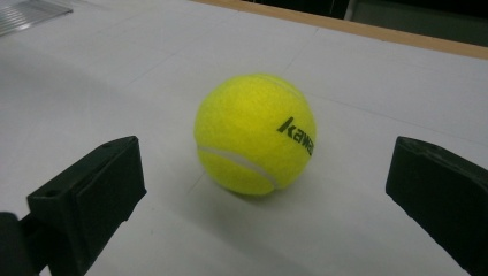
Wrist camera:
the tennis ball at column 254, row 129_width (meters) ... 0.06
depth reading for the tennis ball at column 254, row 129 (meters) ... 0.11
